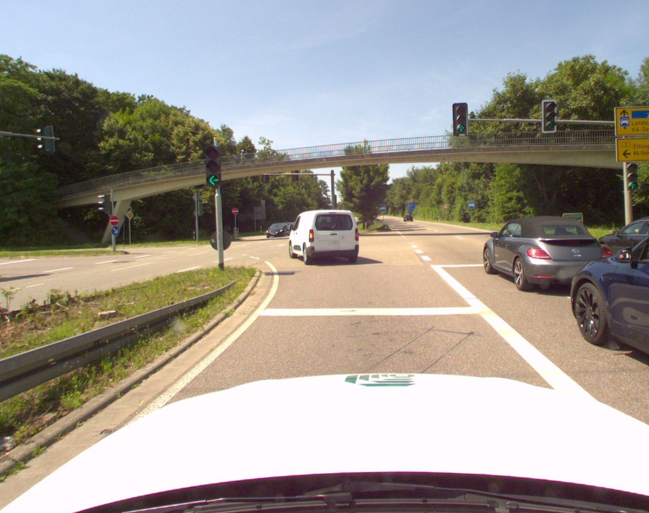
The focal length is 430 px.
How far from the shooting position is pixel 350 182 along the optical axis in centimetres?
4381

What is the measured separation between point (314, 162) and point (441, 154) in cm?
1029

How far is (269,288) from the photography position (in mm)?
9739

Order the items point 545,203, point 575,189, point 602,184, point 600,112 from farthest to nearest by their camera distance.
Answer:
point 575,189
point 602,184
point 545,203
point 600,112

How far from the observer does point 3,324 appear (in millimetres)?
6727

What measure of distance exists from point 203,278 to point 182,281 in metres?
0.52

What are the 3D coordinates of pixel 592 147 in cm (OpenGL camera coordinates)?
(1767, 695, -2573)

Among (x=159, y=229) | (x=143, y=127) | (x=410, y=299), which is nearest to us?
(x=410, y=299)

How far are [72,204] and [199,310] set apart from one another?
1852 inches

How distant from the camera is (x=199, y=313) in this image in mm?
6929

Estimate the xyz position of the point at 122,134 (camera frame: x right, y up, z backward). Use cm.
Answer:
(-2265, 1391, -5075)

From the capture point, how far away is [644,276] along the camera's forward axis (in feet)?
12.3

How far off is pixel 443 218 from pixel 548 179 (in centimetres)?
4249

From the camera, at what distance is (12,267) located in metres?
22.4

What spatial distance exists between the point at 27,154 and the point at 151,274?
4021 cm

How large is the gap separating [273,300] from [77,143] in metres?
51.5

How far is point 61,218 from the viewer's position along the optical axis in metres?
51.4

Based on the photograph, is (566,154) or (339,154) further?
(339,154)

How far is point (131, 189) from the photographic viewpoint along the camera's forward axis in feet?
144

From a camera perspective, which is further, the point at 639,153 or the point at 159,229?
the point at 159,229

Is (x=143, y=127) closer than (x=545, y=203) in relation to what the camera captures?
No

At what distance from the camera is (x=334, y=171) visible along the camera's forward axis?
37322 millimetres

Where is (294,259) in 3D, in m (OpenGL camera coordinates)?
(-1.05, -0.08, -16.69)
